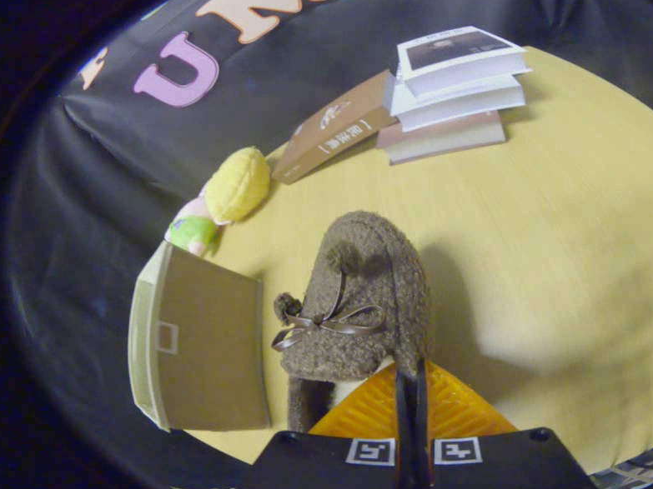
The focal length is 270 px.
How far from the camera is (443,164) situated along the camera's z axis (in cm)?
31.5

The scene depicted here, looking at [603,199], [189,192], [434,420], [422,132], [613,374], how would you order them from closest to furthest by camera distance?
[434,420], [613,374], [603,199], [422,132], [189,192]

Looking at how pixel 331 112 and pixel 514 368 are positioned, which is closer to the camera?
pixel 514 368

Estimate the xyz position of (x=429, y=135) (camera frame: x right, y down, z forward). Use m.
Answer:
(0.120, -0.164, 0.308)

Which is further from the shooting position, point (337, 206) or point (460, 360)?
point (337, 206)

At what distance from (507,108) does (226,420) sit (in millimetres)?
617

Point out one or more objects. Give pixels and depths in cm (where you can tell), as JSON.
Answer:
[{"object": "brown fuzzy shoe", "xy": [363, 300]}, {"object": "yellow plush toy", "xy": [228, 192], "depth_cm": 52.3}, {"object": "storage box", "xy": [204, 341], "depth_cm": 30.7}]

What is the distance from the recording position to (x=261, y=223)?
534 mm

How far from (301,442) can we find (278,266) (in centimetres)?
38.1

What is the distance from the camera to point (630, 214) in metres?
0.140

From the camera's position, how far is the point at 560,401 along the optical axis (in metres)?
0.128

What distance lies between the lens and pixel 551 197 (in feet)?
0.682

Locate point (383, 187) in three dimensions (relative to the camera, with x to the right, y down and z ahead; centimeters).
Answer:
(7.4, -9.1, 36.3)

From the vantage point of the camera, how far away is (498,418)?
0.222 feet

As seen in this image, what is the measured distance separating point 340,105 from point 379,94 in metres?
0.125

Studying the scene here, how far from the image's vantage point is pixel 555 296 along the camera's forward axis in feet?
0.567

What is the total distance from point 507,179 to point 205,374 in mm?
447

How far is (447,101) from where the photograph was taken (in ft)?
0.885
